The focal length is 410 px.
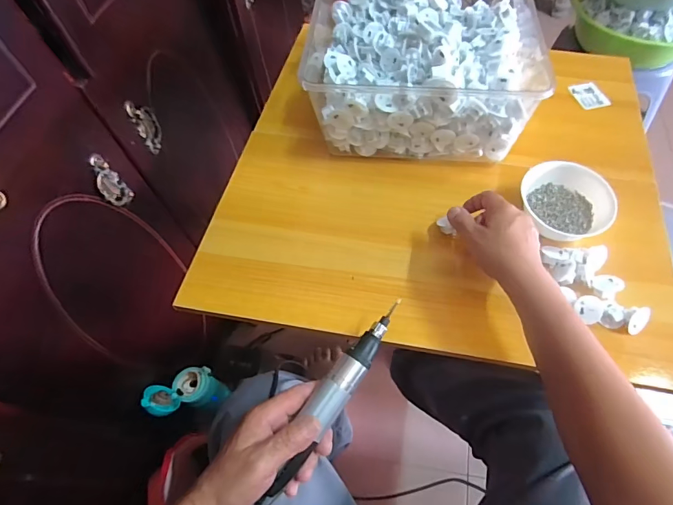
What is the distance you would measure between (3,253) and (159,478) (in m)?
0.43

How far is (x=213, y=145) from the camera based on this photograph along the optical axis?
0.81 meters

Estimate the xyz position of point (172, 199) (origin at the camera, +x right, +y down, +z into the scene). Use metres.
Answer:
(-0.271, -0.089, 0.730)

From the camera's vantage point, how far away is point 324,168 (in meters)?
0.61

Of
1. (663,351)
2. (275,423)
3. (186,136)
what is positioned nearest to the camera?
(275,423)

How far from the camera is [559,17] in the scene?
1407mm

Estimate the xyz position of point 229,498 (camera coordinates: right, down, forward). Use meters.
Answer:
(-0.087, 0.205, 0.352)

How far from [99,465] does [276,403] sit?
0.34m

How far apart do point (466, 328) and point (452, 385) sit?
168mm

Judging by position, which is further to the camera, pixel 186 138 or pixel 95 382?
pixel 186 138

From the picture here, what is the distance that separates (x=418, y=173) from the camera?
2.029 ft

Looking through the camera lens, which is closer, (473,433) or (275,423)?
(275,423)

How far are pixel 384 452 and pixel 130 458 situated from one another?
46.3cm

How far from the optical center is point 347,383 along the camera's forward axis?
40.5 cm

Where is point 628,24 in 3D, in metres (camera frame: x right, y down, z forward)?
(0.623, -0.485, 0.835)

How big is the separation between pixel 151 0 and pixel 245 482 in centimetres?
62.0

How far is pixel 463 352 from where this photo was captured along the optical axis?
45.1 cm

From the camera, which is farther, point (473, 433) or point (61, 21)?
point (473, 433)

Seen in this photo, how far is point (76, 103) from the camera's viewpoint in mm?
515

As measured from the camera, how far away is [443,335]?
46.4 cm

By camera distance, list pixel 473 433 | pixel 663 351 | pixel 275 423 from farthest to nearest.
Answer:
pixel 473 433 > pixel 663 351 > pixel 275 423

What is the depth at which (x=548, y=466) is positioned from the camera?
41.5cm

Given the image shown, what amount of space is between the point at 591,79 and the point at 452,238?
0.40m
